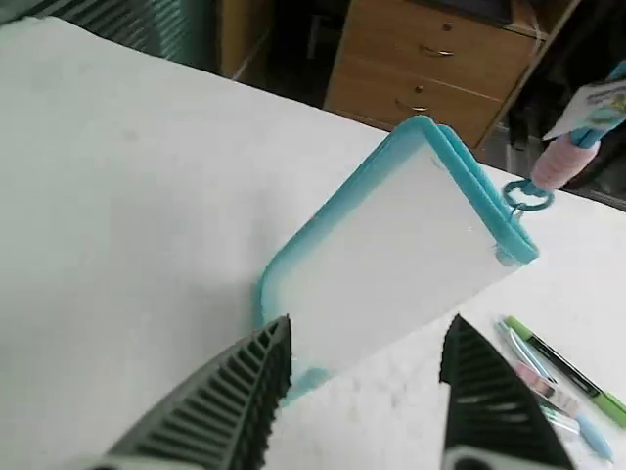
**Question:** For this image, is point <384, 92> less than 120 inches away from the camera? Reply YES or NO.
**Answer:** YES

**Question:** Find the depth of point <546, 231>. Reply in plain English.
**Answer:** About 20.3 inches.

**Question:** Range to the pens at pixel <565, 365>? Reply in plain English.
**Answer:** Its depth is about 15.7 inches.

